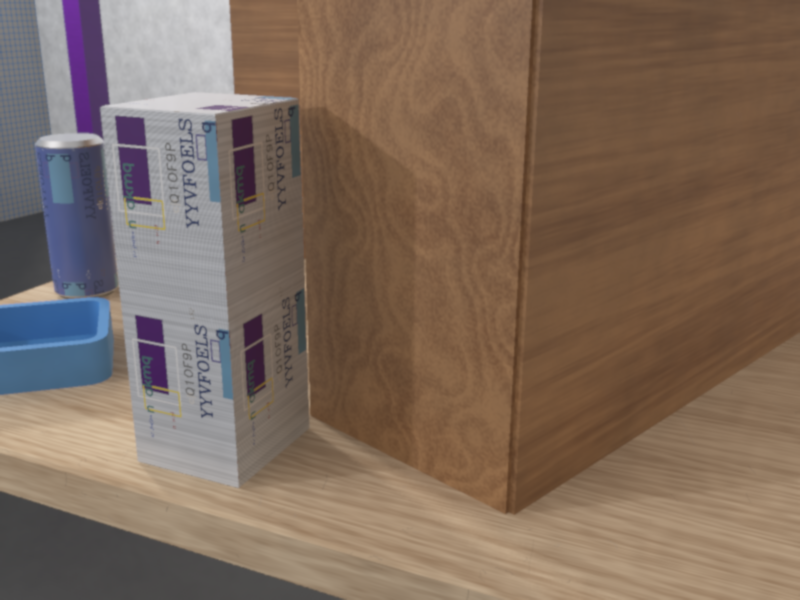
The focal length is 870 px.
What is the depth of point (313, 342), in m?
0.518
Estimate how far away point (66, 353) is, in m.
0.567
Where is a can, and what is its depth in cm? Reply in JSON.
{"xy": [77, 215], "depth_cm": 71.2}
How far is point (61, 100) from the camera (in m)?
4.430
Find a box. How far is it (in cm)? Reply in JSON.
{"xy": [211, 278], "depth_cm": 42.3}
